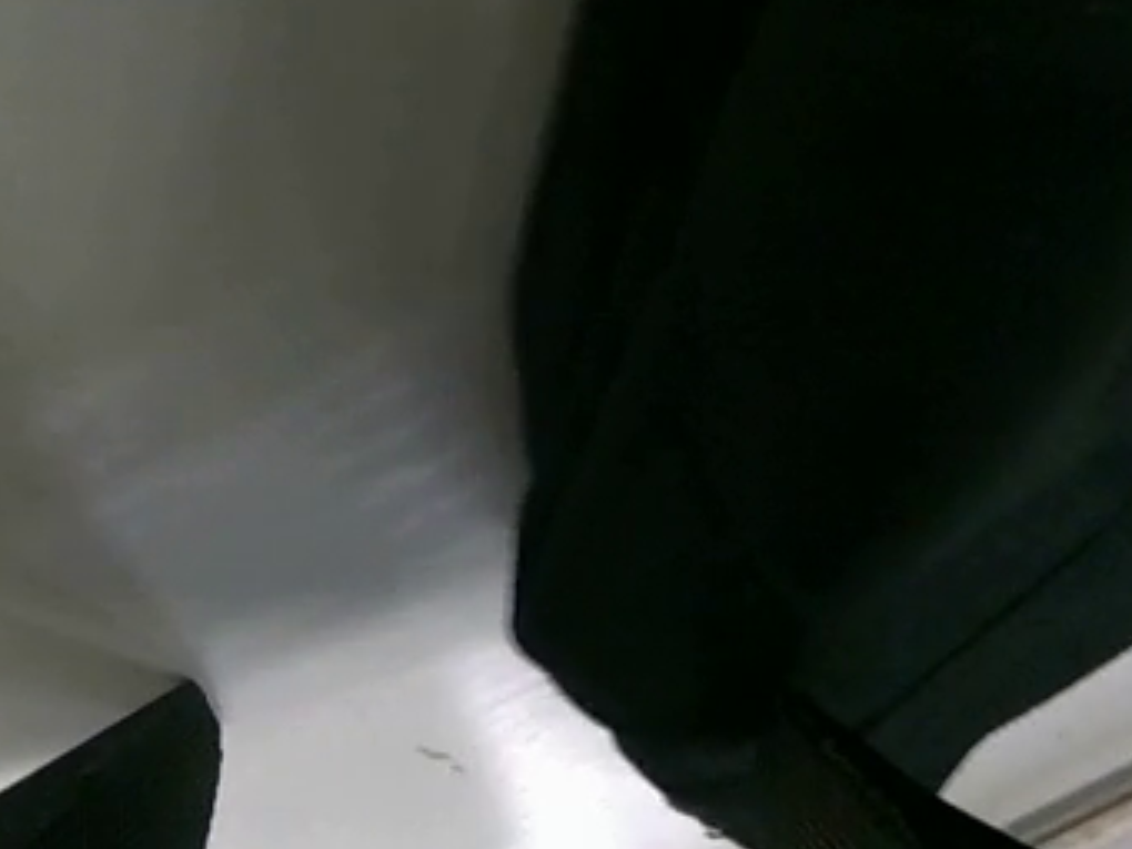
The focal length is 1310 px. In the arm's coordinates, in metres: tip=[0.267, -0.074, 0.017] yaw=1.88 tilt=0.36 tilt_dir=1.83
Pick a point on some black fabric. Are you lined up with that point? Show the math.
Black fabric: pixel (1073, 131)
Where the gripper would land: (447, 626)
Gap right in the picture ≈ 0.053 m
Gap up in the picture ≈ 0.064 m
Picture right, in the arm's axes = (cos(yaw), sin(yaw)) = (cos(1.88), sin(1.88)) = (-0.304, 0.953)
Picture up, in the arm's axes = (-sin(yaw), cos(yaw)) = (-0.953, -0.304)
Move = gap right × picture right + gap up × picture up = 0.053 × (-0.304, 0.953) + 0.064 × (-0.953, -0.304) = (-0.077, 0.031) m
Goal = tip + move = (0.267, -0.074) + (-0.077, 0.031) = (0.190, -0.043) m
Length of the move = √((-0.077)² + 0.031²) = 0.083 m
Lined up (within 0.02 m)? 0.083 ≥ 0.02, so no
